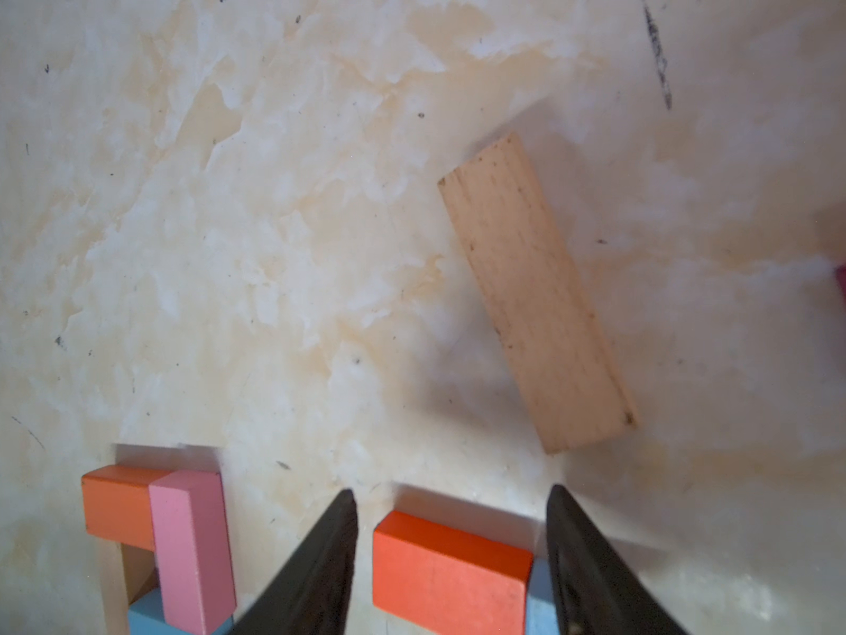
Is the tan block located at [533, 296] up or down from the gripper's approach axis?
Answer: In the gripper's frame, the vertical direction toward the tan block located at [533, 296] is up.
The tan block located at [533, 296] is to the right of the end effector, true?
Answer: Yes
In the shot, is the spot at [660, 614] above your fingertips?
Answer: No.
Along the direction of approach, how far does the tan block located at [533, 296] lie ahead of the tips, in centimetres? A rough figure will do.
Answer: Projected onto the approach axis, the distance from the fingertips to the tan block located at [533, 296] comes to 2 centimetres.
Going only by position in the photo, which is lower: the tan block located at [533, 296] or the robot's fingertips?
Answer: In the photo, the robot's fingertips appear lower than the tan block located at [533, 296].
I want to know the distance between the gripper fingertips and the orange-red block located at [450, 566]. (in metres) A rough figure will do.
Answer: The distance separating the orange-red block located at [450, 566] from the fingertips is 0.02 metres.
